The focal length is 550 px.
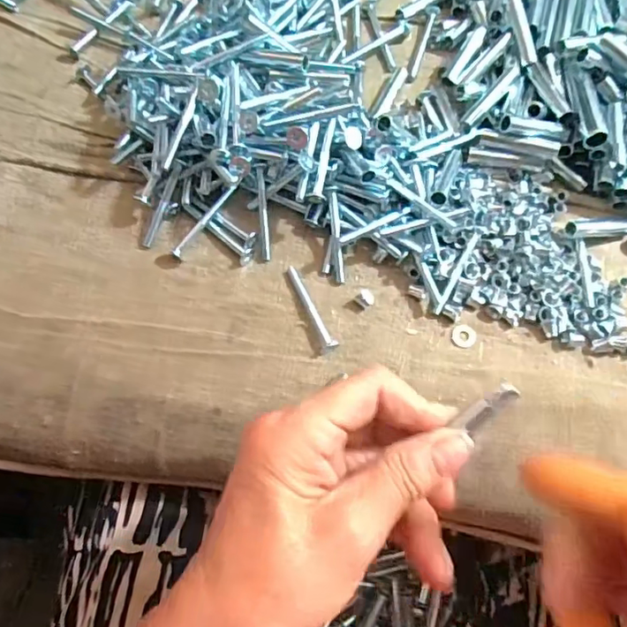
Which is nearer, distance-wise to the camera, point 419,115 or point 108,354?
point 108,354

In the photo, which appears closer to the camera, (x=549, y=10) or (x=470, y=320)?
(x=470, y=320)

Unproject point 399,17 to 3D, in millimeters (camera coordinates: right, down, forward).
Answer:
(60, -205, 378)

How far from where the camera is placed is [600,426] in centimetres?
28.8

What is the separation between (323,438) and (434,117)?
0.242m

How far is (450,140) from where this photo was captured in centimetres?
33.9

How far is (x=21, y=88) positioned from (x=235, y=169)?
6.54 inches

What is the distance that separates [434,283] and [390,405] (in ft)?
0.366

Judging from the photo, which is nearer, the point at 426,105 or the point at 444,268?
the point at 444,268

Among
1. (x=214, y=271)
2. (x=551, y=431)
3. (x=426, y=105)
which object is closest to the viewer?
(x=551, y=431)

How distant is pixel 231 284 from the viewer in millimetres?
320

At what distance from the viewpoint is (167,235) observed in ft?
1.080

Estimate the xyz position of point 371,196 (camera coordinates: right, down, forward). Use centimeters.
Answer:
(3.4, -6.8, 31.9)

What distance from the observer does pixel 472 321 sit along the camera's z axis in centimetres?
31.2

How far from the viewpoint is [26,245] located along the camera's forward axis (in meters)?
0.319

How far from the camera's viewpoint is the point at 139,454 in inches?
11.91

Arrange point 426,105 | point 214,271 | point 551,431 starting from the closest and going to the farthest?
1. point 551,431
2. point 214,271
3. point 426,105

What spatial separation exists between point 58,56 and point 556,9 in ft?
1.076

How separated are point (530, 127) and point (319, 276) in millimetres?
156

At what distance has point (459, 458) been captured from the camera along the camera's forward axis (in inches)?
8.45

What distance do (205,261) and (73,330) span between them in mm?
83

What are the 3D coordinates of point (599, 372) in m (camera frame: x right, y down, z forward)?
(0.158, 0.032, 0.301)

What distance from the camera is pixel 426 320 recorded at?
1.023 ft
